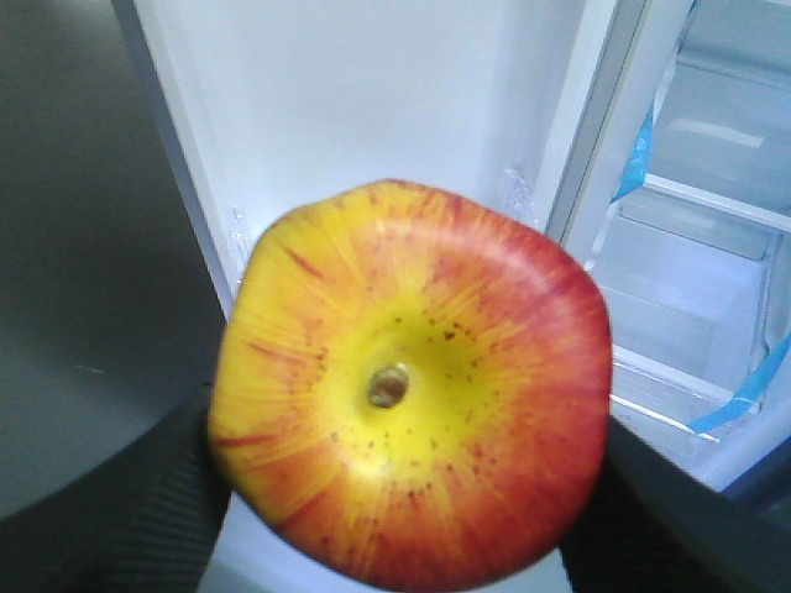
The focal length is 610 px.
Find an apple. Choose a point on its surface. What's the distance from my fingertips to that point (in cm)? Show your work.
Where the fingertips would meet: pixel (398, 432), depth: about 12.0 cm
Apple: pixel (408, 413), depth: about 9.6 cm
Ahead = object depth - fingertip depth = 9.6 - 12.0 = -2.4 cm
Right of the fingertips: about 0.2 cm
Down from the fingertips: about -0.9 cm
Straight-line distance = sqrt(ahead^2 + right^2 + down^2) = sqrt((-2.4)^2 + 0.2^2 + (-0.9)^2) = 2.6 cm
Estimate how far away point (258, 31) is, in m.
0.402
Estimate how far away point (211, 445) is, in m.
0.089
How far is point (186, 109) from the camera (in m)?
0.400
